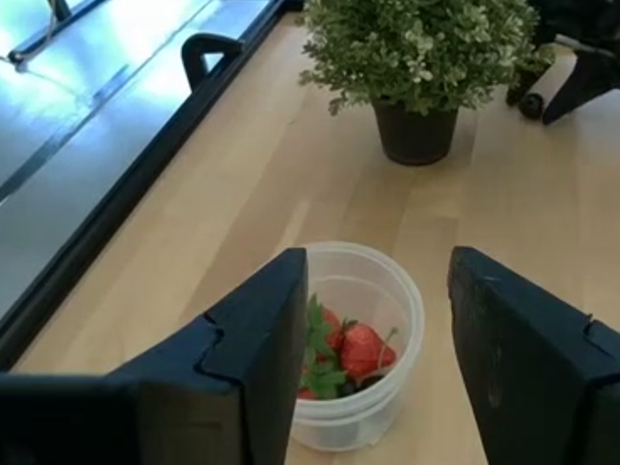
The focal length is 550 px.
Query: Does moving the bushy potted plant to the image centre require increasing its x-coordinate? Answer in JSON.
Result: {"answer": "no"}
Query: Suppose the image is rotated 180 degrees. Which of the small glossy red strawberry at (369,356) or the bushy potted plant would end up nearer the top edge? Answer in JSON.
Result: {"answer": "the small glossy red strawberry"}
Query: Say someone nudges the bushy potted plant straight toward the middle of the picture. Would it slide left or right? Answer in JSON.
Result: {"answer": "left"}
